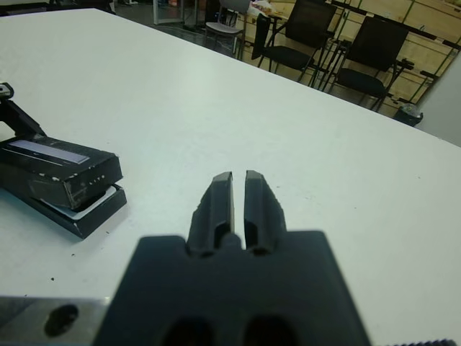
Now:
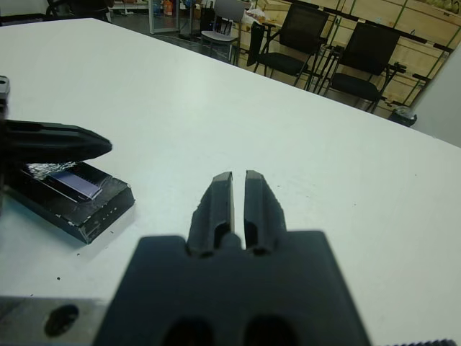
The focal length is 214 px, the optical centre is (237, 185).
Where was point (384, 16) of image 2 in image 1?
[393, 11]
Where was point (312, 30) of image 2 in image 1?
[319, 23]
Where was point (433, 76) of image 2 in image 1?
[441, 73]
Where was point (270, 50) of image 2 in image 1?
[275, 43]
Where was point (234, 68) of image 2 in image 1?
[237, 62]
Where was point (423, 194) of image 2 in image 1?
[425, 198]
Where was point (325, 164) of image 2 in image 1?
[326, 165]
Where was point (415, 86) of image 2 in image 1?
[423, 84]
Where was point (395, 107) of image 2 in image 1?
[401, 105]
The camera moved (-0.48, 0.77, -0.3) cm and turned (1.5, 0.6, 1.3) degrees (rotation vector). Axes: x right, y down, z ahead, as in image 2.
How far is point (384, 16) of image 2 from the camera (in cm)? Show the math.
Match in image 1: (393, 11)
Lens distortion: too large to triangulate
Depth by eye ≈ 195.3 cm
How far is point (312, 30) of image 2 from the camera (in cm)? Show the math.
Match in image 1: (319, 23)
Lens distortion: small
With the camera's turn undone = (319, 23) rotated by (-1.5, -0.6, -1.3) degrees = (311, 30)
Disparity in x = 311 - 312 = -1 px, too small to triangulate
Depth by eye ≈ 208.5 cm
